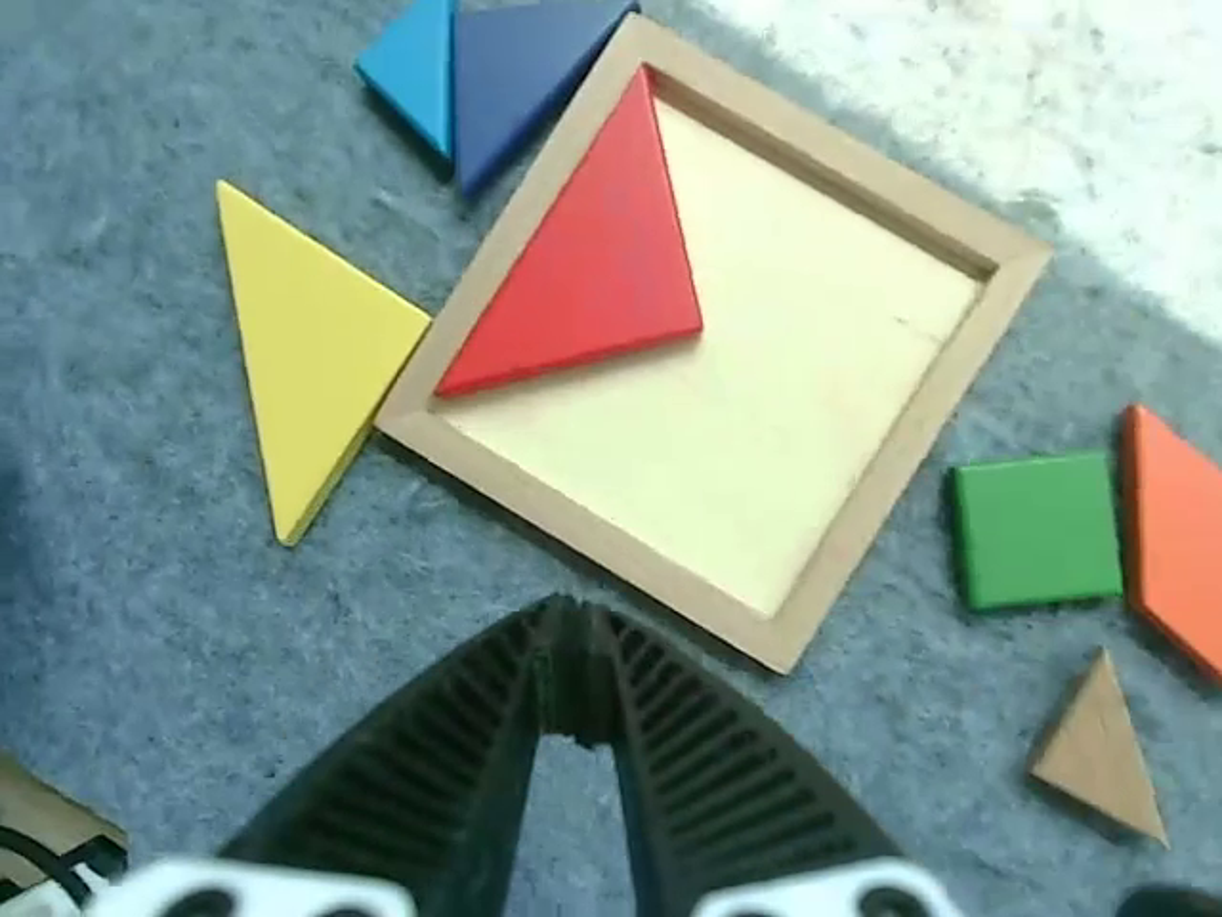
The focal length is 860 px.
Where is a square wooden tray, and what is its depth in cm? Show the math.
Location: (883, 480)
Edge pixels: (580, 553), (838, 131)
Apparent size = sqrt((838 - 580)^2 + (553 - 131)^2) = 495 px
Real size: about 12.5 cm
Distance = focal length * real size / apparent size = 860 * 12.5 / 495 = 21.7 cm
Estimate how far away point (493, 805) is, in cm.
9.1
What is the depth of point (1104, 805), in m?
0.203
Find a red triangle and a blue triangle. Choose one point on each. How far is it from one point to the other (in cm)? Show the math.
Red triangle: at (590, 266), depth: about 22.1 cm
Blue triangle: at (413, 77), depth: about 22.3 cm
Gap across the image: about 6.7 cm
Depth gap = 22.3 - 22.1 = 0.2 cm
Total distance = sqrt(gap across the image^2 + depth gap^2) = sqrt(6.7^2 + 0.2^2) = 6.7 cm
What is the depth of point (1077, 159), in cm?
22.1
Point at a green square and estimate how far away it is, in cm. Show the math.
Location: (1037, 532)
Edge pixels: (1026, 459), (1045, 605)
Apparent size = sqrt((1045 - 1026)^2 + (605 - 459)^2) = 147 px
Real size: about 3.5 cm
Distance = focal length * real size / apparent size = 860 * 3.5 / 147 = 20.5 cm
